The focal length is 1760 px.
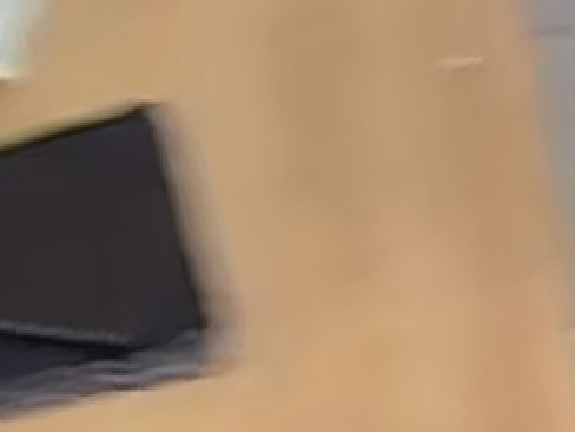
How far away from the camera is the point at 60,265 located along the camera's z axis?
27.92 inches

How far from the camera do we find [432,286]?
29.07 inches

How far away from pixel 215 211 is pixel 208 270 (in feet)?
0.102

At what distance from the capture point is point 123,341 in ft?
2.287

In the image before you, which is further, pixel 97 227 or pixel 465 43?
pixel 465 43

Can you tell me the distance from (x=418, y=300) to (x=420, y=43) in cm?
14.9

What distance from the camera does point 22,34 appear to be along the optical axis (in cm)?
79.7

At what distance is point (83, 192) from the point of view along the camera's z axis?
73.5cm

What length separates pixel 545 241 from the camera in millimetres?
756

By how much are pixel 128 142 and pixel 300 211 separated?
0.080 meters

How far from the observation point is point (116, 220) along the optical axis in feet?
2.376

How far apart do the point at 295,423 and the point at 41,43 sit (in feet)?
0.736

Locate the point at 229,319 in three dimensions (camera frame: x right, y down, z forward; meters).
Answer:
(-0.023, 0.042, 0.710)

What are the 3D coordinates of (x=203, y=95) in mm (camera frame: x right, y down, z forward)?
(-37, -54, 788)

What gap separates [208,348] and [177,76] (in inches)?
5.86

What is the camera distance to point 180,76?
0.793 metres

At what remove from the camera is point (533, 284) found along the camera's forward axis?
74.0cm

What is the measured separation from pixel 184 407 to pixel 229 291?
5.5 cm

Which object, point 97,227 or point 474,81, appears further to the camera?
point 474,81

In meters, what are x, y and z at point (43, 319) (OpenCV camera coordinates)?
(-0.096, 0.041, 0.698)

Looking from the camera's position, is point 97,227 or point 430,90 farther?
point 430,90
